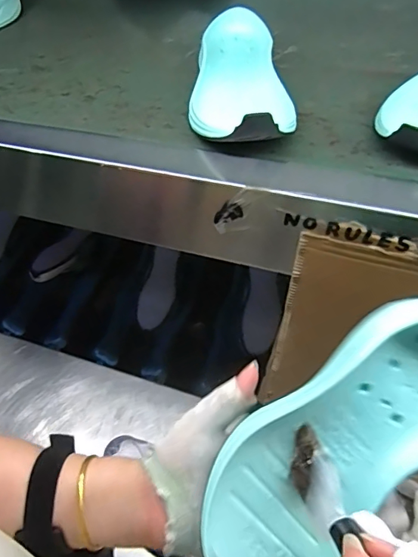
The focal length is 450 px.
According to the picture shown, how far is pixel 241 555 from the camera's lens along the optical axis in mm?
295

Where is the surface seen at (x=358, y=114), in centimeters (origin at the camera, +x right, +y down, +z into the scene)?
(13.1, -15.1, 42.5)

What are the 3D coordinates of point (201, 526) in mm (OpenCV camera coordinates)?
(-8, 156, 295)

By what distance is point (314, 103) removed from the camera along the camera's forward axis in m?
0.43

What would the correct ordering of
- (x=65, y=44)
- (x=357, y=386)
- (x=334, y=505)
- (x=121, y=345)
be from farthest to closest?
1. (x=121, y=345)
2. (x=65, y=44)
3. (x=357, y=386)
4. (x=334, y=505)

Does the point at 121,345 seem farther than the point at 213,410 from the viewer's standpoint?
Yes

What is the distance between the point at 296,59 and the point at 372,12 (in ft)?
0.50

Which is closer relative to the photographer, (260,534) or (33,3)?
(260,534)

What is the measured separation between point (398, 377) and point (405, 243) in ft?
0.36

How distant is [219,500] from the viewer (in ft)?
0.99

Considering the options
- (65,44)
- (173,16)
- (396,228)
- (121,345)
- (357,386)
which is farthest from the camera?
(121,345)

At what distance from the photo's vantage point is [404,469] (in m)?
0.29

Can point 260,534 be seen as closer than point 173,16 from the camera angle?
Yes

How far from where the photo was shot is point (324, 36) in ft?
1.73

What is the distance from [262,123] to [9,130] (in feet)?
0.79

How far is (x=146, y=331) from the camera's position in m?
0.80

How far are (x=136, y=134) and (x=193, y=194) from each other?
221mm

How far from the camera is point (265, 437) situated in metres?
0.30

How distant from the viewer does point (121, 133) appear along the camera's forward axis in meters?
0.41

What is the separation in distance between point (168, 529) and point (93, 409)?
388 mm

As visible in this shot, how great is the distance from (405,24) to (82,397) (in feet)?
2.11

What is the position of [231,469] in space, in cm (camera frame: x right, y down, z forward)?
(1.1, 12.2, 30.3)

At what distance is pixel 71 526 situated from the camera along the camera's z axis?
0.31 m
